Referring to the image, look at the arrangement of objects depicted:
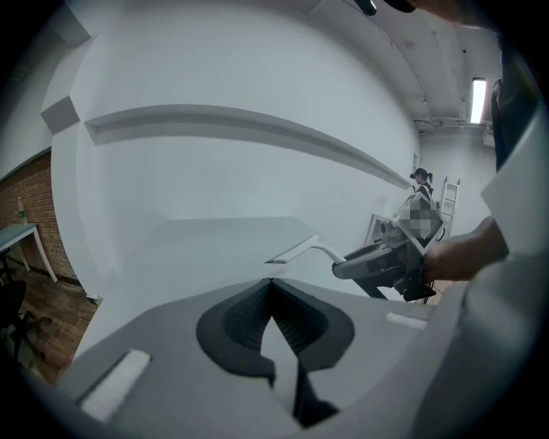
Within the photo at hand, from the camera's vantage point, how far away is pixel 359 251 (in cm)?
21.9

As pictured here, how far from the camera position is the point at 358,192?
152.0 cm

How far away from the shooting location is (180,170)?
0.744 meters

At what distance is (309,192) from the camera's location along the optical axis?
47.22 inches

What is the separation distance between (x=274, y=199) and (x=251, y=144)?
0.472m

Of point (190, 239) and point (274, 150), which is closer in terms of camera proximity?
point (190, 239)

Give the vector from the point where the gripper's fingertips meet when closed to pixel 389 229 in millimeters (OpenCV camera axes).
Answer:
(194, -34, 70)

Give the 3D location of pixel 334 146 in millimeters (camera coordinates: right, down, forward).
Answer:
(634, -741, 1159)

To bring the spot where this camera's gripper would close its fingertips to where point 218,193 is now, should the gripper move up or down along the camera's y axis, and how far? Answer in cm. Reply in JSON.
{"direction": "up", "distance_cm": 23.4}

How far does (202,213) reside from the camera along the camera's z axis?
0.888m

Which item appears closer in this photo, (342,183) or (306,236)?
(306,236)

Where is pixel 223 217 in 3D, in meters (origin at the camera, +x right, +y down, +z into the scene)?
(-0.376, -0.006, 0.960)

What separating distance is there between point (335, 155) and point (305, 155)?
398 millimetres

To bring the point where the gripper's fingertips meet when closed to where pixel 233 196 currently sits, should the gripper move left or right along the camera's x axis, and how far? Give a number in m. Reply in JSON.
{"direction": "left", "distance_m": 0.298}

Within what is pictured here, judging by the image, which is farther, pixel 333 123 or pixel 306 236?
pixel 333 123

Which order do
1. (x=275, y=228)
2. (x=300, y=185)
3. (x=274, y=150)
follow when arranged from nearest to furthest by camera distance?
(x=275, y=228) → (x=274, y=150) → (x=300, y=185)

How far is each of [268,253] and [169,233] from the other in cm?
57.4

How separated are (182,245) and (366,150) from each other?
76.18 inches

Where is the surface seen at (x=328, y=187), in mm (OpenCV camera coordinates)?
(584, -324, 1278)

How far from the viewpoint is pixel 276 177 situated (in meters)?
1.031

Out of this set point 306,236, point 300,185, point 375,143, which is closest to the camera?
point 306,236

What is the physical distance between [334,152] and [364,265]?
1.368 m

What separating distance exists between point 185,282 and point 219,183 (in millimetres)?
715

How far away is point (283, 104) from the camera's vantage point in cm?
75.8

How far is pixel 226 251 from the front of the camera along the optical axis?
1.733 feet

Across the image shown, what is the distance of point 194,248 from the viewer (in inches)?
20.59

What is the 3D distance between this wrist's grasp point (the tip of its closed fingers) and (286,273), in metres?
0.350
